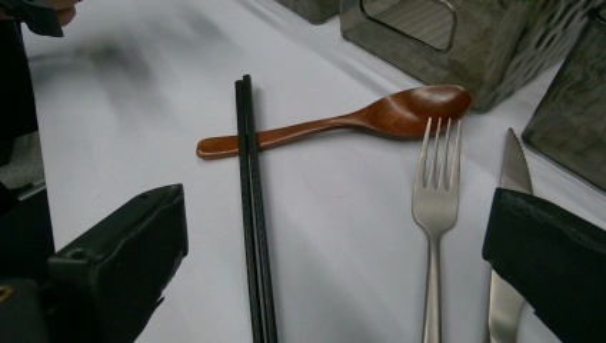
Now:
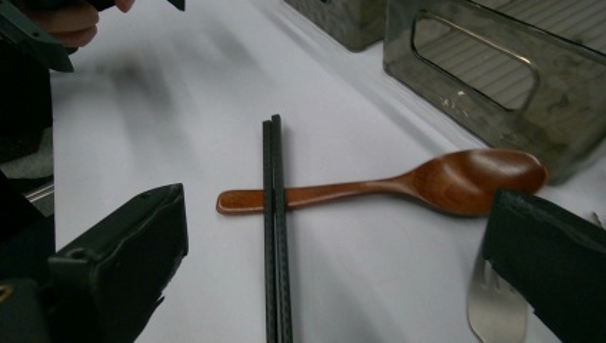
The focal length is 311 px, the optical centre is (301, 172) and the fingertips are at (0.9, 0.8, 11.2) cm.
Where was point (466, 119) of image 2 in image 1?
[411, 67]
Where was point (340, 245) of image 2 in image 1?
[306, 172]
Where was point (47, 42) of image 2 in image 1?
[41, 6]
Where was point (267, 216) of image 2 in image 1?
[242, 157]
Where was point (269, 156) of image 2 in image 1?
[242, 107]
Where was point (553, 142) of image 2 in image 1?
[472, 73]
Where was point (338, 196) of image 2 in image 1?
[303, 133]
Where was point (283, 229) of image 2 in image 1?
[257, 166]
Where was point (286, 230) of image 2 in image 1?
[259, 167]
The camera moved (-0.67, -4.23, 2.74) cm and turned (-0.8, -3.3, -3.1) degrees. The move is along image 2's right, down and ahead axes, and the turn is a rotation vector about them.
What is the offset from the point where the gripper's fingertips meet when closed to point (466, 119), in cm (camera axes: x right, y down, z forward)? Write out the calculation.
Same point in image 1: (411, 67)
Lens distortion: small
With the camera's turn undone = (411, 67) rotated by (0.8, 3.3, 3.1) degrees = (438, 66)
Parallax in y = 66 - 119 = -53 px
Pixels from centre = 66 - 172 = -106 px
Depth = (focal length * move down - pixels from centre * move ahead) / parallax = (311 * (-4.23) - (-106) * 2.74) / (-53) = (-1315.53 - (-290.44)) / (-53) = -1025.09 / (-53) = 19.3 cm
Right of the camera = (x - centre x) * depth / focal length = (466 - 301) * 19.3 / 311 = 10.2 cm
Down from the camera = (y - centre y) * depth / focal length = (119 - 172) * 19.3 / 311 = -3.3 cm
From the fingertips = (right, down, depth) - fingertips = (10.2, -3.3, 19.3) - (0.9, 0.8, 11.2) = (9.3, -4.1, 8.1) cm
Between the fingers? no
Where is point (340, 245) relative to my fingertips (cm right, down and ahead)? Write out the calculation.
Same point in image 1: (306, 172)
Lens distortion: small
With the camera's turn undone = (306, 172) rotated by (0.8, 3.3, 3.1) degrees = (324, 168)
Parallax in y = 168 - 245 = -77 px
Pixels from centre = 168 - 172 = -4 px
Depth = (focal length * move down - pixels from centre * move ahead) / parallax = (311 * (-4.23) - (-4) * 2.74) / (-77) = (-1315.53 - (-10.96)) / (-77) = -1304.57 / (-77) = 16.9 cm
Right of the camera = (x - centre x) * depth / focal length = (340 - 301) * 16.9 / 311 = 2.1 cm
Down from the camera = (y - centre y) * depth / focal length = (245 - 172) * 16.9 / 311 = 4.0 cm
From the fingertips = (right, down, depth) - fingertips = (2.1, 4.0, 16.9) - (0.9, 0.8, 11.2) = (1.2, 3.2, 5.7) cm
Between the fingers? no
